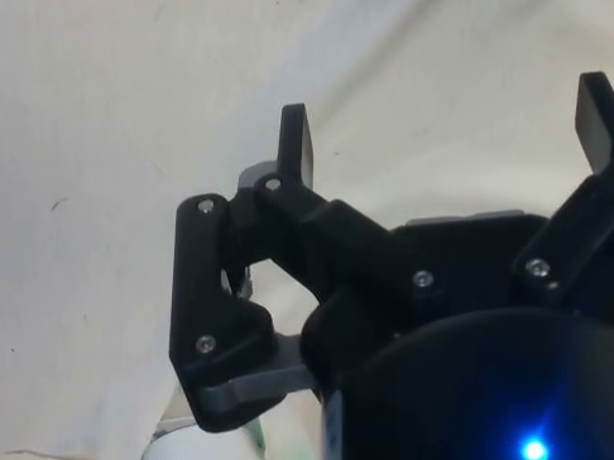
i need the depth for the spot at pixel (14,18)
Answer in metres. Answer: 0.514 m.
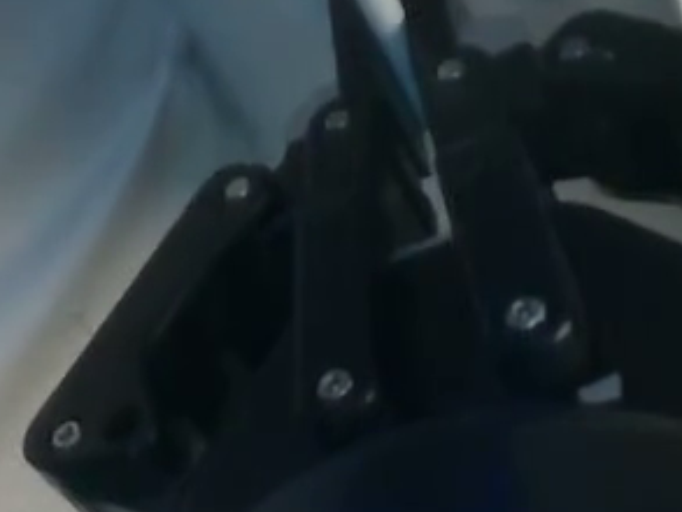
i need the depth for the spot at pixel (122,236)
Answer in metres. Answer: 0.546 m.
